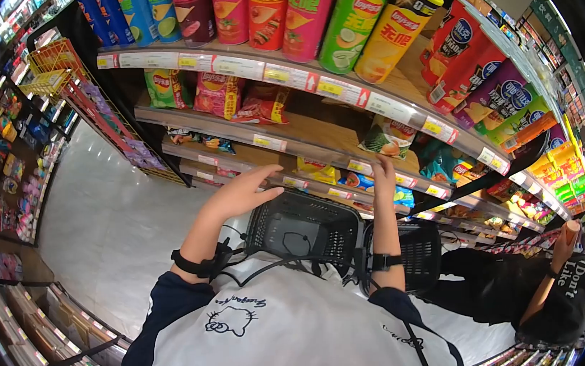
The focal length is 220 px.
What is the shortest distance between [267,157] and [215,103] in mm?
363

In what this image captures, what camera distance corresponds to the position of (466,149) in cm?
38.6

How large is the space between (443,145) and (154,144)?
106.9cm

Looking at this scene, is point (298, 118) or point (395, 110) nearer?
point (395, 110)

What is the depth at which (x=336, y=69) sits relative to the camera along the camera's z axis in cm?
34.6

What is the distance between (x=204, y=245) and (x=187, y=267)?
0.157ft

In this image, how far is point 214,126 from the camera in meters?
0.636

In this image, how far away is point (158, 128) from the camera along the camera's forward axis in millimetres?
729

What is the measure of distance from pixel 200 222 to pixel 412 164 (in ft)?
2.050

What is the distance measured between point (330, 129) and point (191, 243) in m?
0.473

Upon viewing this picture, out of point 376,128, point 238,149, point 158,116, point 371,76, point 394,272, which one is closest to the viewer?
point 371,76

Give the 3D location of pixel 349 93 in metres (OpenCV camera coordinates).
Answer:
(0.102, -0.161, 0.367)

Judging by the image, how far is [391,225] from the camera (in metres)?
0.413

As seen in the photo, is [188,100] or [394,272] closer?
[394,272]

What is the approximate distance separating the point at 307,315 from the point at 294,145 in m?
0.470

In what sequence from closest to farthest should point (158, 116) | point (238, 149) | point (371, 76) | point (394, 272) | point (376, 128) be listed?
point (371, 76)
point (394, 272)
point (376, 128)
point (158, 116)
point (238, 149)

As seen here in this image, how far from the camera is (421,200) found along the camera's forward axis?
909 millimetres

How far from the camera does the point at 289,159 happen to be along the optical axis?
2.869 feet

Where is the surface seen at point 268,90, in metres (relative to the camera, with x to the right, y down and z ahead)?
(-0.065, -0.246, 0.555)

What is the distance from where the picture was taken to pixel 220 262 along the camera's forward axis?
37.5 cm

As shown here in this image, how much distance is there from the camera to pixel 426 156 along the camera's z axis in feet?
2.036

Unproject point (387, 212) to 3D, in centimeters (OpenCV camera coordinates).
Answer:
(19.5, 6.1, 42.2)
